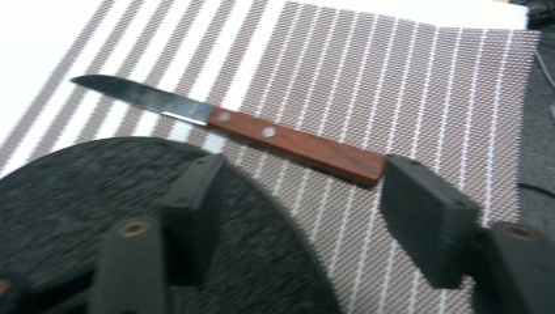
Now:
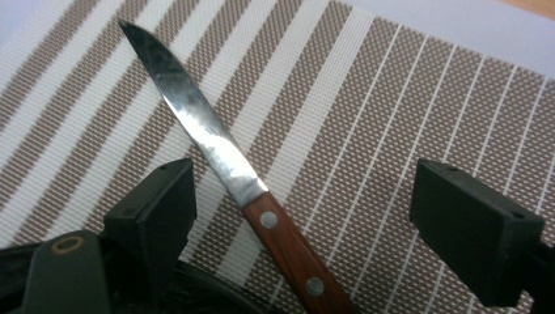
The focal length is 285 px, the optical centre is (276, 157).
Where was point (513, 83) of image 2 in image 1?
[377, 25]
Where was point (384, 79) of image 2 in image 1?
[294, 36]
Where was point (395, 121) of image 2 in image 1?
[304, 58]
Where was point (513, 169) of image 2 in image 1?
[382, 74]
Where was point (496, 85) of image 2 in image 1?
[367, 28]
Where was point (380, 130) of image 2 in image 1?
[294, 65]
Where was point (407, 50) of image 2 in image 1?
[308, 17]
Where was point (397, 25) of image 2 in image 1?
[300, 4]
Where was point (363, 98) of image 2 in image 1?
[281, 49]
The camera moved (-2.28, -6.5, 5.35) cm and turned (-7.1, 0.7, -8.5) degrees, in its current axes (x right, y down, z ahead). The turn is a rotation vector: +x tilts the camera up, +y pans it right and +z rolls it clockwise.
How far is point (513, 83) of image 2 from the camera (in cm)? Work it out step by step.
Same point in image 1: (377, 25)
Lens distortion: small
Without the rotation = (377, 25) rotated by (7.1, -0.7, 8.5) degrees = (402, -2)
Disparity in x = 402 − 513 = -111 px
Pixels from centre = 402 − 276 = 126 px
Depth = (focal length × move right − pixels from centre × move ahead) ÷ disparity = (285 × (-2.28) − 126 × 5.35) ÷ (-111) = (-649.8 − 674.1) ÷ (-111) = -1323.9 ÷ (-111) = 11.9 cm
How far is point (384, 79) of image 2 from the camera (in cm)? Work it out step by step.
Same point in image 1: (294, 36)
Lens distortion: small
Without the rotation = (294, 36) rotated by (7.1, -0.7, 8.5) degrees = (313, -4)
Disparity in y = -4 − 79 = -83 px
Pixels from centre = -4 − 157 = -161 px
Depth = (focal length × move down − pixels from centre × move ahead) ÷ disparity = (285 × (-6.5) − (-161) × 5.35) ÷ (-83) = (-1852.5 − (-861.35)) ÷ (-83) = -991.15 ÷ (-83) = 11.9 cm
